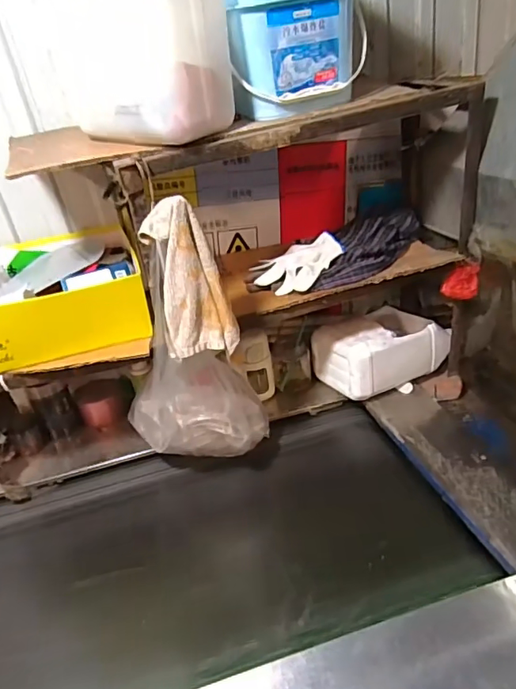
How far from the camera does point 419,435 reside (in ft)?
3.08

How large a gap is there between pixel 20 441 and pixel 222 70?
2.594ft

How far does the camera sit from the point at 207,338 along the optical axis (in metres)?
0.76

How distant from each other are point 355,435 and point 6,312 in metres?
0.65

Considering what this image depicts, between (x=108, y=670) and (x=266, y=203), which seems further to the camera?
(x=266, y=203)

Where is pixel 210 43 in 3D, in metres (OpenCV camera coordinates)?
(-0.065, -0.409, 0.680)

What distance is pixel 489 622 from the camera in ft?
2.04

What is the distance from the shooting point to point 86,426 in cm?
110.8

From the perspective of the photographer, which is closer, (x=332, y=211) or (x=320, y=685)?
(x=320, y=685)

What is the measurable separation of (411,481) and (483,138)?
0.60m

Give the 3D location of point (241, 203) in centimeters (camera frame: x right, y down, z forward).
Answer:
(-3.4, -29.6, 104.9)

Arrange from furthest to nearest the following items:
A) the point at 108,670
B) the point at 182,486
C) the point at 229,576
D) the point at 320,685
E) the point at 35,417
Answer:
the point at 35,417
the point at 182,486
the point at 229,576
the point at 108,670
the point at 320,685

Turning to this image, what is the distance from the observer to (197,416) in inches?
33.41

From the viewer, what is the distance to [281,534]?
0.83 metres

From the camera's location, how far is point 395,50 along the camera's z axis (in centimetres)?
100.9

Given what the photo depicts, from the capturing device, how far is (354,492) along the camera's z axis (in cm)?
86.3

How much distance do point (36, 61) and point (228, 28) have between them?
0.36m

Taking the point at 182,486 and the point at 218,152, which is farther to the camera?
the point at 182,486

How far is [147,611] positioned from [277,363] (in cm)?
54.3

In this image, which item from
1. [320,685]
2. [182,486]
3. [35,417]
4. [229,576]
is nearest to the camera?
[320,685]

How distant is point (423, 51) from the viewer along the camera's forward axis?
1.02m

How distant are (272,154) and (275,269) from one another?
25.0 cm

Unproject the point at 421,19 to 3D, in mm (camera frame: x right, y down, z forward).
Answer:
(322, -640, 986)
